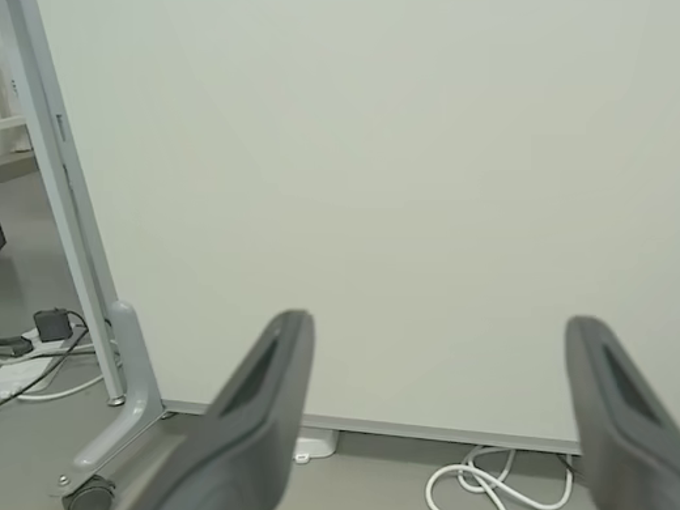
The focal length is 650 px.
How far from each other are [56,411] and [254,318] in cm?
52.0

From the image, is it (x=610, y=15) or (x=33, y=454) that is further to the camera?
(x=33, y=454)

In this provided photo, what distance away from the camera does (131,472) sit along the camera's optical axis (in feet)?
3.204

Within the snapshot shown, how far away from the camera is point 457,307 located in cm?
75.7

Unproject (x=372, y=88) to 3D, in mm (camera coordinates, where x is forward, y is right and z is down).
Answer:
(703, 35, -178)

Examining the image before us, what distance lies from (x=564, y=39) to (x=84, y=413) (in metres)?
0.985

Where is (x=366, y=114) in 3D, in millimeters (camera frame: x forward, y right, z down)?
(715, 30, -153)

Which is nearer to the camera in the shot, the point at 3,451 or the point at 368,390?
the point at 368,390

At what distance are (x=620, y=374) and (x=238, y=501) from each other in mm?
54

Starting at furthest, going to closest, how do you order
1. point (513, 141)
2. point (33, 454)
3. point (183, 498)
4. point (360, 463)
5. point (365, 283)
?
point (33, 454)
point (360, 463)
point (365, 283)
point (513, 141)
point (183, 498)

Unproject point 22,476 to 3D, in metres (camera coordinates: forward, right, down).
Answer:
(1.017, -0.474, 0.336)

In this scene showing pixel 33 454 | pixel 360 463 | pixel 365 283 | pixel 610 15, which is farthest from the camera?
pixel 33 454

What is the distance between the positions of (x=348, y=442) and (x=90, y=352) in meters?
0.660

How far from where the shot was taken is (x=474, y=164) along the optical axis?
686 mm

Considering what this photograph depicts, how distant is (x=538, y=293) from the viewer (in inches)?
27.82

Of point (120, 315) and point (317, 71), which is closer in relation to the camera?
point (317, 71)

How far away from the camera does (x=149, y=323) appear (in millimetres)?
965

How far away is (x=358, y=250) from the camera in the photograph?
2.562 feet

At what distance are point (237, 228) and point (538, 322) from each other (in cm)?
39.2

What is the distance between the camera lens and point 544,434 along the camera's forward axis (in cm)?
77.1

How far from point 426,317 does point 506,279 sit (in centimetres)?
11.5

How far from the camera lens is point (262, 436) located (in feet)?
0.271

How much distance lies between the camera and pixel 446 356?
30.95 inches
